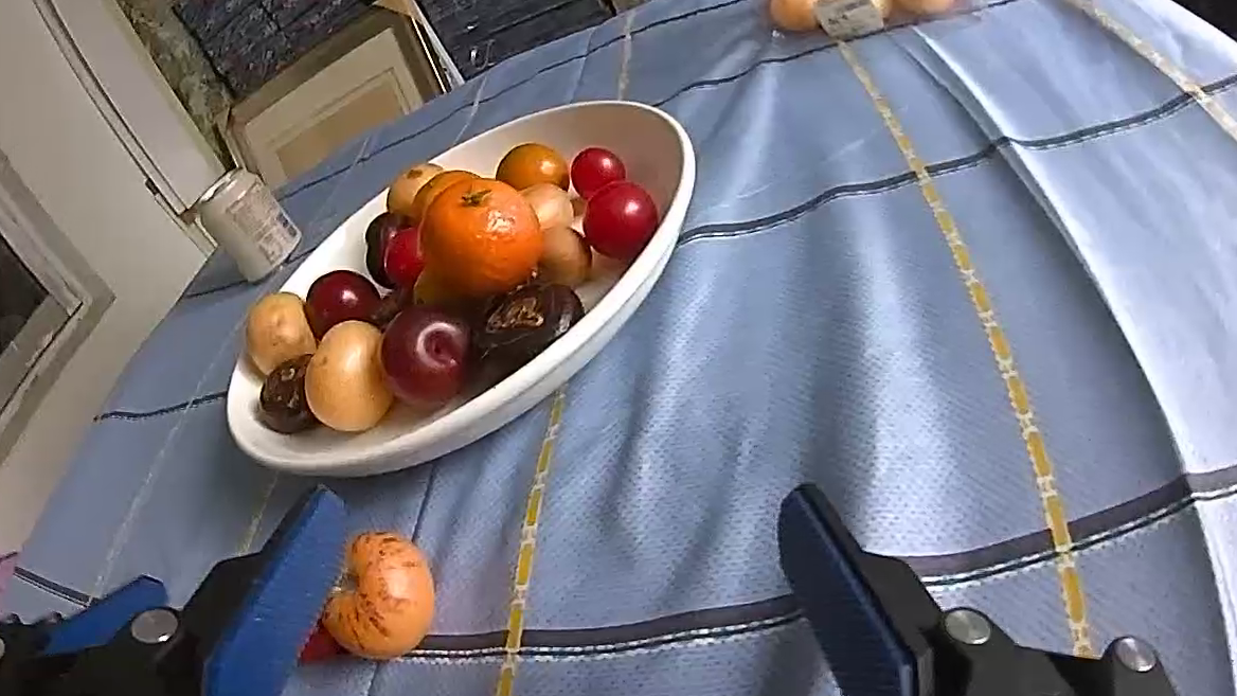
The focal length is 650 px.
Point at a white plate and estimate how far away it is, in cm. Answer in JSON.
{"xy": [643, 136], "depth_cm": 30.9}
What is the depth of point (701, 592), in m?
0.160
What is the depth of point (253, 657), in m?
0.075
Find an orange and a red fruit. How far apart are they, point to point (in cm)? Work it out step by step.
Orange: at (478, 227), depth ≈ 22.9 cm
Red fruit: at (620, 221), depth ≈ 25.2 cm
Difference in the image plane ≈ 5.3 cm
Depth difference = 25.2 − 22.9 = 2.3 cm
Distance = √(difference in the image plane² + depth difference²) = √(5.3² + 2.3²) = 5.8 cm
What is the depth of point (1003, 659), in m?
0.060
